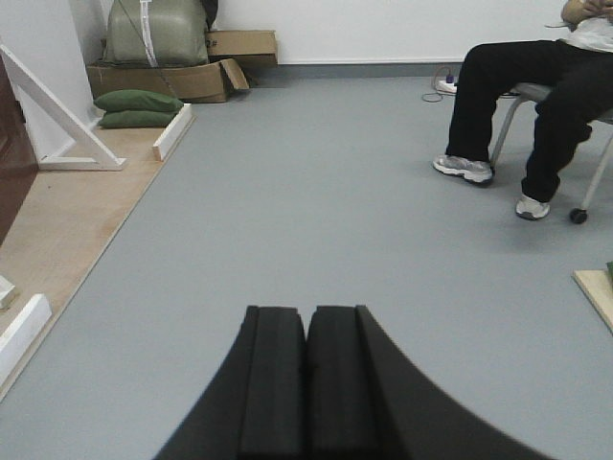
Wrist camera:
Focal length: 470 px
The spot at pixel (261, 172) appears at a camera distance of 227.5 centimetres.
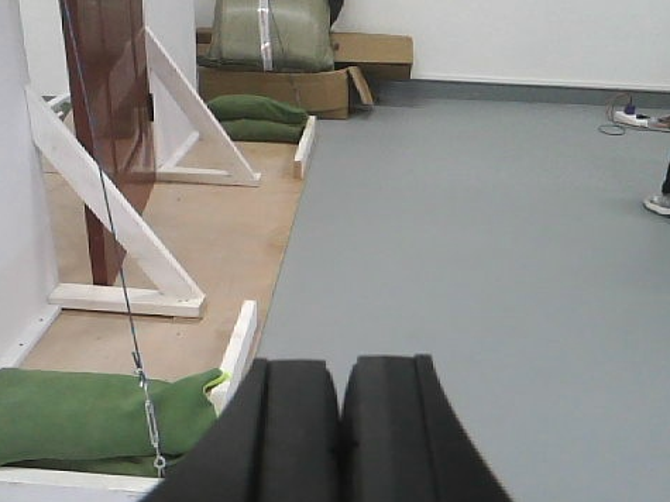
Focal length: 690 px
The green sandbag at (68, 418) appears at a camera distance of 120.6 centimetres.
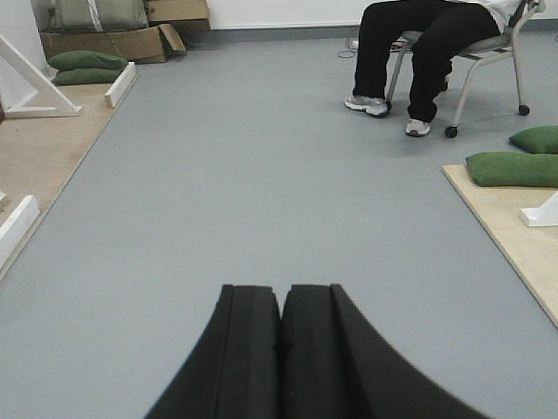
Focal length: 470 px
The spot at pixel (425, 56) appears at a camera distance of 207.6 centimetres.
